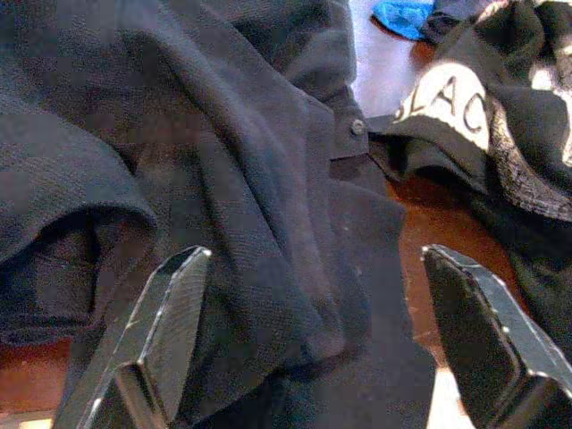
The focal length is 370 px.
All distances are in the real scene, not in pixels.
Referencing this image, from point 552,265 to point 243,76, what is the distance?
0.715 feet

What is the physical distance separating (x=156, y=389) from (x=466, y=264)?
0.244 feet

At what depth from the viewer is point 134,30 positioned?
11.2 centimetres

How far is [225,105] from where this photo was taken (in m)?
0.124

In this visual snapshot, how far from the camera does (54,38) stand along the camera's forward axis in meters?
0.114

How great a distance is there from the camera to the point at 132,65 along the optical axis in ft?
0.385

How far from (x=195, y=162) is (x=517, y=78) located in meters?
0.272

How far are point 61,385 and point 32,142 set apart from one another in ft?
0.315

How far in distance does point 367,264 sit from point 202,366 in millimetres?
118

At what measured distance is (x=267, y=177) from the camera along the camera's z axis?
0.133m

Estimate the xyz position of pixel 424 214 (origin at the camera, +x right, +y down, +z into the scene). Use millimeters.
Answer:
(89, -1, 242)

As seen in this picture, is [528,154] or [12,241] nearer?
[12,241]

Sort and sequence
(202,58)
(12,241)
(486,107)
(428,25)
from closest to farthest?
(12,241) → (202,58) → (486,107) → (428,25)

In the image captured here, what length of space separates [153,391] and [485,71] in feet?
1.050

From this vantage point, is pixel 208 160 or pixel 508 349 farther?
pixel 208 160

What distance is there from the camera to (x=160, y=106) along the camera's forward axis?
0.409ft

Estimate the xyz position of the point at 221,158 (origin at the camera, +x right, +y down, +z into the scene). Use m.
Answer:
(-0.024, -0.020, 0.125)

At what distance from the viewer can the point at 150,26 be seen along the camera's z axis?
115mm

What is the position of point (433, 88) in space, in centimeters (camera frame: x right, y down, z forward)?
(10.9, -9.8, 27.8)

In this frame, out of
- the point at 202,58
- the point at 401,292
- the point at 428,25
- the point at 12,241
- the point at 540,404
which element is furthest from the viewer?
the point at 428,25

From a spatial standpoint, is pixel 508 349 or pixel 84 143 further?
pixel 84 143

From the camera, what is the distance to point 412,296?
7.99 inches

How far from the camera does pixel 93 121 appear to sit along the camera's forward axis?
125 millimetres
